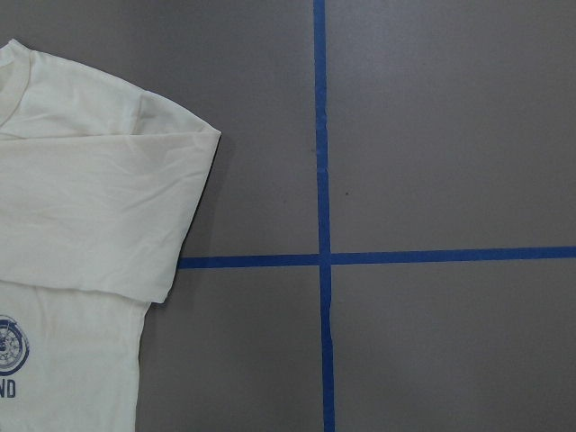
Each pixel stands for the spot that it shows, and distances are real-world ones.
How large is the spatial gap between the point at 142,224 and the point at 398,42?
10.68 inches

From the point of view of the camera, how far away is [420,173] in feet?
1.17

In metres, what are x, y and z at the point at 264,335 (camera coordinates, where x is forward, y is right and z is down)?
(0.366, -0.022, 0.106)

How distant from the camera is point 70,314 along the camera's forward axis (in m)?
0.37

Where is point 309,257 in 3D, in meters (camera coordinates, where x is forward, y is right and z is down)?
(0.363, 0.017, 0.038)

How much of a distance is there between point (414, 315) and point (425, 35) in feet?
0.79

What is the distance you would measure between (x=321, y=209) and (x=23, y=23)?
31.9cm

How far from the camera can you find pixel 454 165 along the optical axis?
1.169 feet

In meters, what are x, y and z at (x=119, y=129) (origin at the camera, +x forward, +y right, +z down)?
(0.367, -0.150, -0.075)

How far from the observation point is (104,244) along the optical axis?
0.37m

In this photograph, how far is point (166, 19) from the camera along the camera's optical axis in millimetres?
369

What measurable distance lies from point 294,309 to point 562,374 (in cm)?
23.5

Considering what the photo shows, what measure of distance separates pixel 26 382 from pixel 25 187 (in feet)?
0.58

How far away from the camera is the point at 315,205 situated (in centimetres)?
36.3

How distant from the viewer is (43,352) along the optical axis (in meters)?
0.37

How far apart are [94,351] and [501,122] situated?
408 mm

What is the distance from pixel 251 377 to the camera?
0.37 metres

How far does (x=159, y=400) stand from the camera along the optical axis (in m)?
0.37
